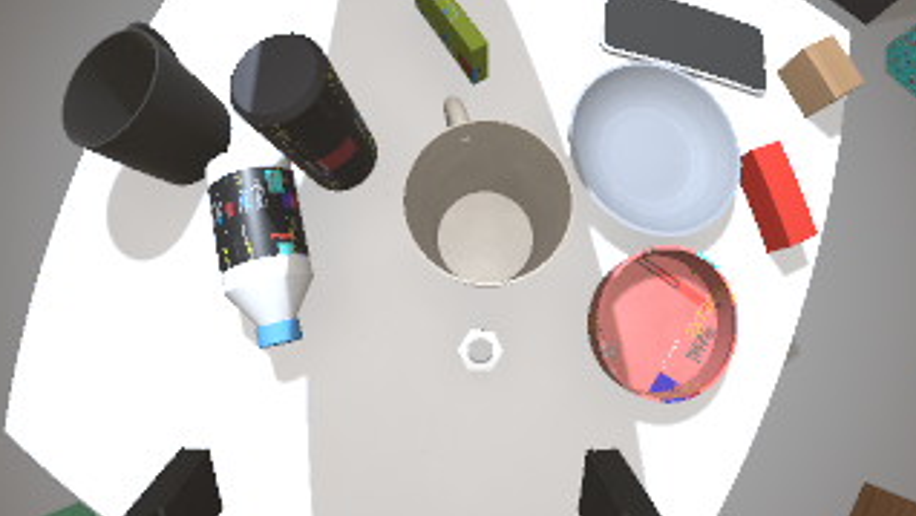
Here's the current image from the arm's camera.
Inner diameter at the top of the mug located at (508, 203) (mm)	79 mm
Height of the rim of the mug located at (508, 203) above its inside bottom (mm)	106 mm
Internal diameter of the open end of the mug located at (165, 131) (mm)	81 mm
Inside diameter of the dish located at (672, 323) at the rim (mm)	96 mm
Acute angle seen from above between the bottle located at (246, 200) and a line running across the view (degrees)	76°
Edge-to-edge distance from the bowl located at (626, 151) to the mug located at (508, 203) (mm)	34 mm
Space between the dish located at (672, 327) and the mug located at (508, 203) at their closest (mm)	47 mm
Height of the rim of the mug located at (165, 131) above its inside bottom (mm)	109 mm
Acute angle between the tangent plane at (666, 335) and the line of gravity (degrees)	90°
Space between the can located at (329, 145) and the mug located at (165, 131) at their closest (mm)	67 mm
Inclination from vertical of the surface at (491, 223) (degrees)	90°
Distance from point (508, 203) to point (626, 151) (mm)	95 mm
